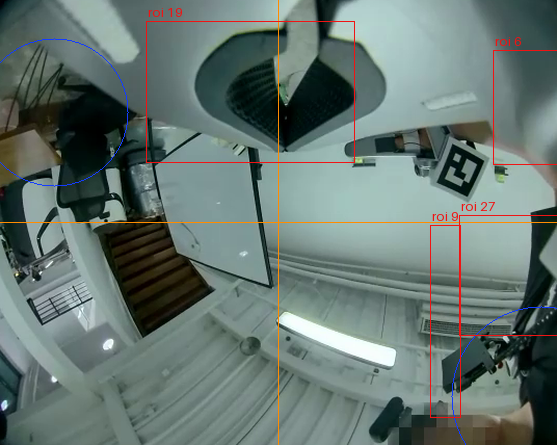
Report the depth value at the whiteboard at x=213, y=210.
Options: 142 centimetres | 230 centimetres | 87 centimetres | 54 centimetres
87 centimetres
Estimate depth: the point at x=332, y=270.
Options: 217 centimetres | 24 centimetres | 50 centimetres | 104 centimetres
217 centimetres
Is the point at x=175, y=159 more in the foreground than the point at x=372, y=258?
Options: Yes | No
Yes
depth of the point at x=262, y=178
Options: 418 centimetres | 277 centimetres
277 centimetres
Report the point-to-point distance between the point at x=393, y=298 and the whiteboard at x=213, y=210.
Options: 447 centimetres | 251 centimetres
251 centimetres
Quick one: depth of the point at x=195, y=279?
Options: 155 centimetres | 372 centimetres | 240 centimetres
240 centimetres
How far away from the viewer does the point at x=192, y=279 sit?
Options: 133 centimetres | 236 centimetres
236 centimetres
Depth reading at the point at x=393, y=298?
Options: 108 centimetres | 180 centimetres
180 centimetres
